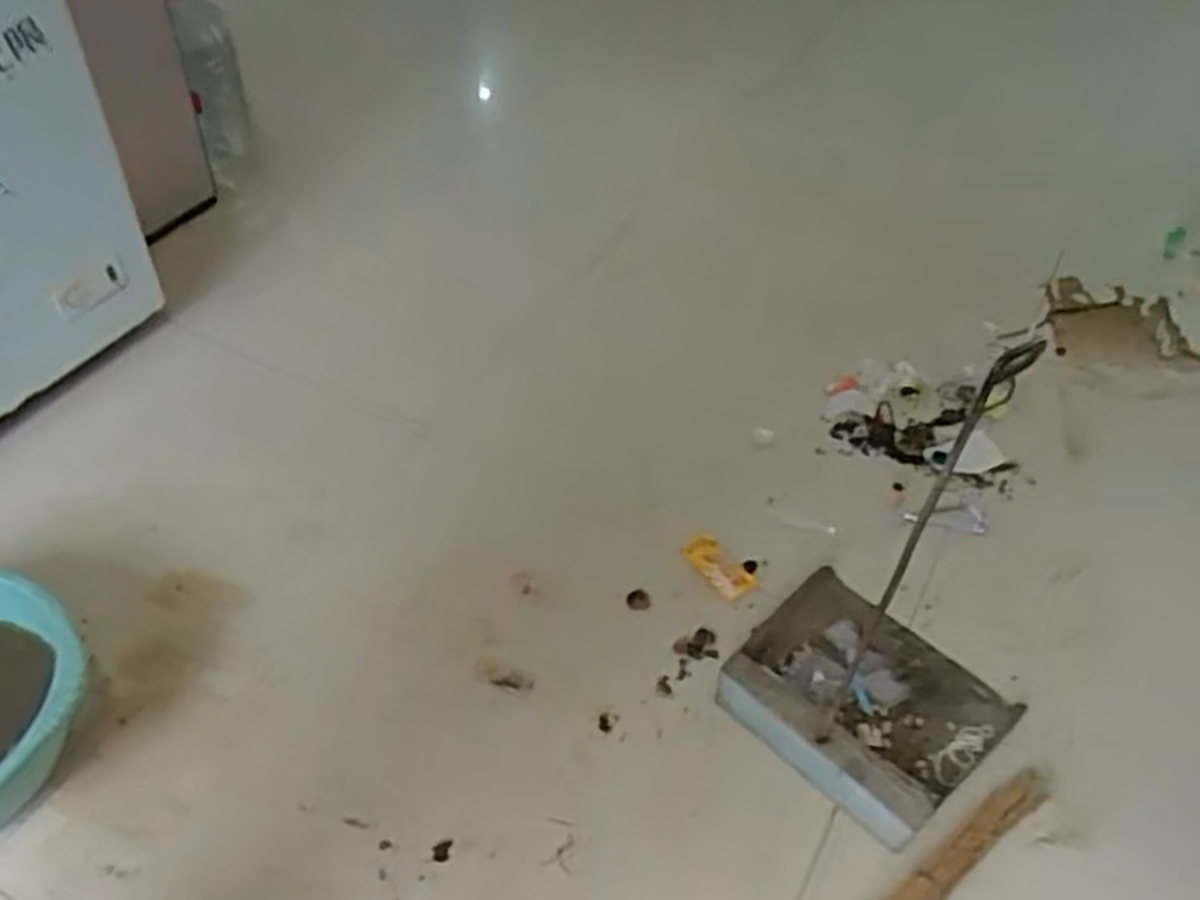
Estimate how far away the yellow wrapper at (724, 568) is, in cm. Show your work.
Edges: (686, 542), (754, 587)
True size: about 11.7 cm
Apparent size = sqrt((754 - 686)^2 + (587 - 542)^2) = 82 px
Focal length: about 1000 px
Depth = focal length * true size / apparent size = 1000 * 11.7 / 82 = 142.7 cm
